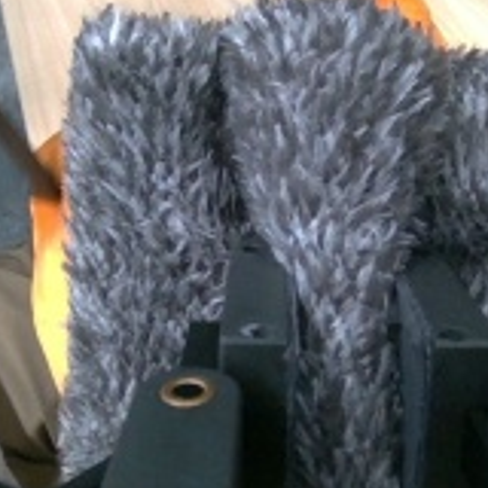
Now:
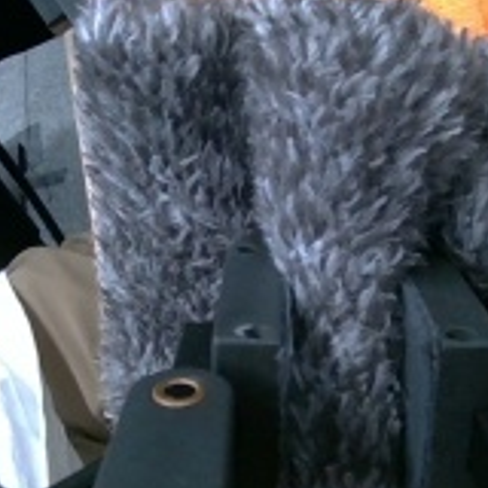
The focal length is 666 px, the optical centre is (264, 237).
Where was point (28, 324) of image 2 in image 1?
out of view
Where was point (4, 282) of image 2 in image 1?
out of view
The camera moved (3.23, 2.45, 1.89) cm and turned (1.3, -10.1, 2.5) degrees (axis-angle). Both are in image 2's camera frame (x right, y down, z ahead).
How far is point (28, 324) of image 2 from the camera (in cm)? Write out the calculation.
Match in image 1: out of view, so can't triangulate
Depth ~ 35.8 cm
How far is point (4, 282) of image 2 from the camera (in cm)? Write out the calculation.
Match in image 1: out of view, so can't triangulate
Depth ~ 38.9 cm
